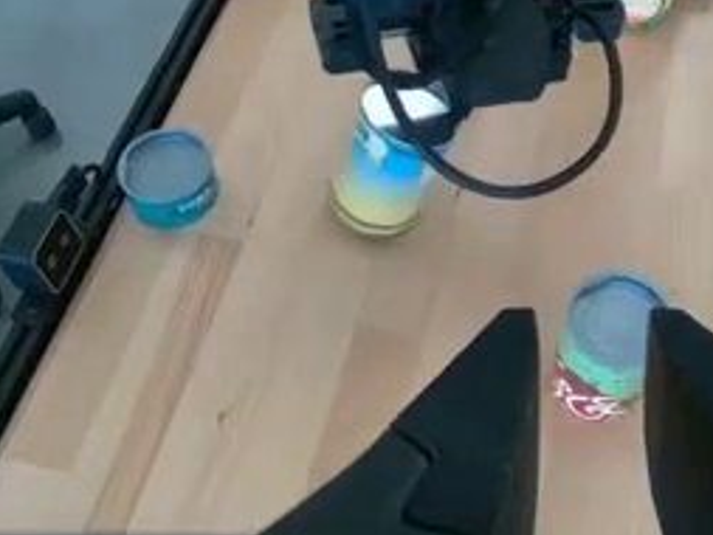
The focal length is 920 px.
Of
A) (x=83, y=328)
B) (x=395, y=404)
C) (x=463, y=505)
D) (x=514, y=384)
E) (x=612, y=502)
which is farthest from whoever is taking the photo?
(x=83, y=328)

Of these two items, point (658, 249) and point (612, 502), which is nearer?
point (612, 502)

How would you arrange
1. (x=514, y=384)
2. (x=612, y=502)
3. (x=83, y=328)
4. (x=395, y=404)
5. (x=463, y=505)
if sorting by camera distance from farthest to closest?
(x=83, y=328) → (x=395, y=404) → (x=612, y=502) → (x=514, y=384) → (x=463, y=505)

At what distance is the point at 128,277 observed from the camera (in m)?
0.65

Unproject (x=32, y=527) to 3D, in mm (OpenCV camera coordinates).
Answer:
(-186, 151, 572)

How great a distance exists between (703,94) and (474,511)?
2.354 ft

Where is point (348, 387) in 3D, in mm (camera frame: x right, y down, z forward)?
(-3, 77, 603)

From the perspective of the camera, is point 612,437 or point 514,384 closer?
point 514,384

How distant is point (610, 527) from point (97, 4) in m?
1.68

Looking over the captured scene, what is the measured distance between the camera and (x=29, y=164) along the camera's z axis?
1.72m

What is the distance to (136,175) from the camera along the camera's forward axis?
0.66m

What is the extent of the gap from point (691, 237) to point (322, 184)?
275mm

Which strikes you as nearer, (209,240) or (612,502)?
(612,502)

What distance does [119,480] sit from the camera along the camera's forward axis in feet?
1.91

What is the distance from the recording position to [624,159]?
2.228 feet

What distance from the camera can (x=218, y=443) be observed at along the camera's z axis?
59.0cm

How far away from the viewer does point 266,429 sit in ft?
1.94

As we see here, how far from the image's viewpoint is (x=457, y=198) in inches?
26.36

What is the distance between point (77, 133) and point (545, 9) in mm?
1412

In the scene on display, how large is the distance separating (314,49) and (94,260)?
24.4 centimetres

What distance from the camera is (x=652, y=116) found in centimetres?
69.8

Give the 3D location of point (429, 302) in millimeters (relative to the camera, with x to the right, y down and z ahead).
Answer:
(52, 23, 629)

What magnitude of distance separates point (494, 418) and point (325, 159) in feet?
2.05
